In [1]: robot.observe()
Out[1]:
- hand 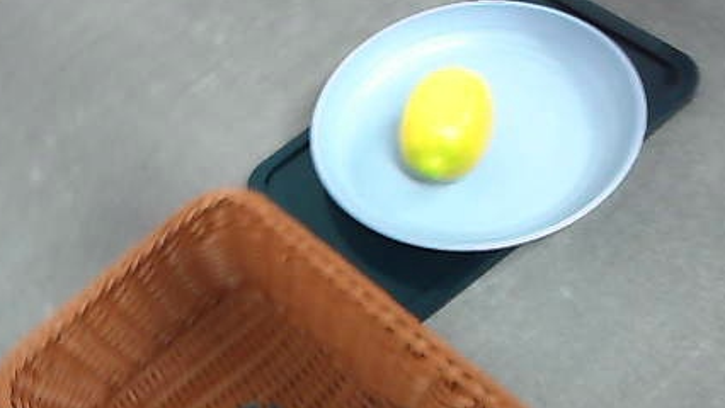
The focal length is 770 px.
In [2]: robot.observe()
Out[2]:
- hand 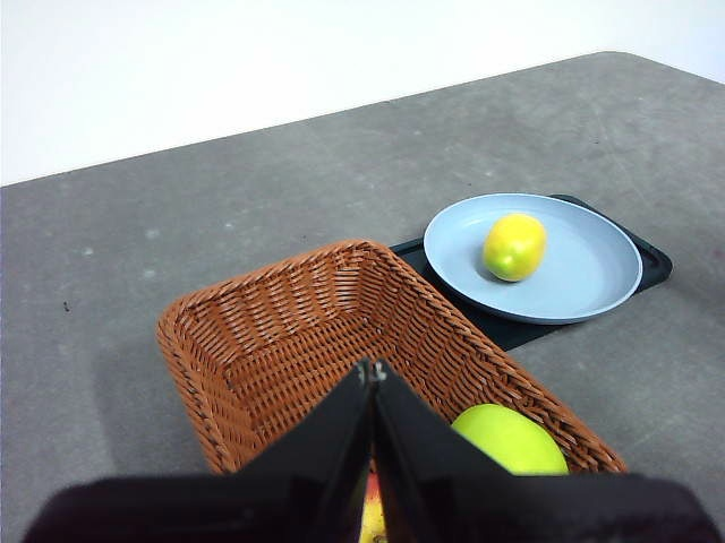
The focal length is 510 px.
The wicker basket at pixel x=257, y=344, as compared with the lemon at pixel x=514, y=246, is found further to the left in the image.
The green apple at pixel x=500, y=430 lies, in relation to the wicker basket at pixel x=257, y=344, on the right side of it in the image.
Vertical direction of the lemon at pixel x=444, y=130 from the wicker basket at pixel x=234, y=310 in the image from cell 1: up
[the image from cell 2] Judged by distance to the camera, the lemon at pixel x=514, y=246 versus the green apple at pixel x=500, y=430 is farther.
